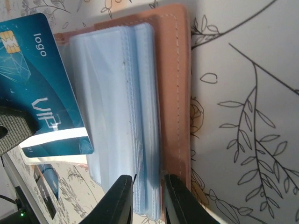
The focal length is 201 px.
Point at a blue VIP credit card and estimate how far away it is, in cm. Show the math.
Location: (28, 89)
Edges: (2, 21), (49, 156)
Size in the image = √((49 - 2)² + (156 - 21)²) = 143 px
Physical size ≈ 8.5 cm
Depth = focal length × physical size / size in the image = 201 × 8.5 / 143 = 11.9 cm
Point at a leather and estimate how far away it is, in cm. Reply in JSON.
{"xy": [175, 84], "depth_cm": 7.8}
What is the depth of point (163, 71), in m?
0.080
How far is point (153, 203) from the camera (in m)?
0.100
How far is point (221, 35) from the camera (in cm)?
6.7
